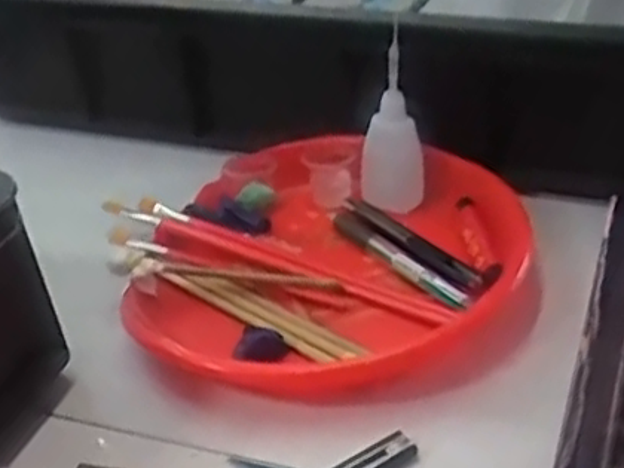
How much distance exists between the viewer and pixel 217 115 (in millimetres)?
693

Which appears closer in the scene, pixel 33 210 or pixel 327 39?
pixel 327 39

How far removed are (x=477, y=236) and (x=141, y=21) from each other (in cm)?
30.0

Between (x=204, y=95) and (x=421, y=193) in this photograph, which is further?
(x=204, y=95)

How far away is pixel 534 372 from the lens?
0.481m

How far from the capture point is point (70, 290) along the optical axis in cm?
59.4

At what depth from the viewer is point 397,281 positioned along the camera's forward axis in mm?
545

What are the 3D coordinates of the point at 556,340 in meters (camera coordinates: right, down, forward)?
(0.140, 0.061, 0.501)

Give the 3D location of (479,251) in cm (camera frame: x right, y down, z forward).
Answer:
(10.3, 1.1, 54.3)

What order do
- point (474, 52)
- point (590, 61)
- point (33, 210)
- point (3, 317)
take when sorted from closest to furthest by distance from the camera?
1. point (3, 317)
2. point (590, 61)
3. point (474, 52)
4. point (33, 210)

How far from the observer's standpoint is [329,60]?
625 mm

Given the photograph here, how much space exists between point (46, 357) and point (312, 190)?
0.224 metres

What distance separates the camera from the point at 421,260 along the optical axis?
55.8 cm

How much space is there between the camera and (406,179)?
603mm

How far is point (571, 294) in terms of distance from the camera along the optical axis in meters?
0.543

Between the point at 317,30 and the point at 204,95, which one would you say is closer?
the point at 317,30

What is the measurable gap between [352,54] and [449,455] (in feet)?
0.985

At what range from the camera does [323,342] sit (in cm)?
50.5

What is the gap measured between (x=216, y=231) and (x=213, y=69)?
14.0cm

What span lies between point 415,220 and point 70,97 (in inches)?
12.92

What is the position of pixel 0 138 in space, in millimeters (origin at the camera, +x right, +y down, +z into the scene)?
(-277, -84, 804)

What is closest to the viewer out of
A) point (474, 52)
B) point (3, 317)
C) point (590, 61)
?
point (3, 317)

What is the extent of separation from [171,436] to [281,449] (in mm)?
60
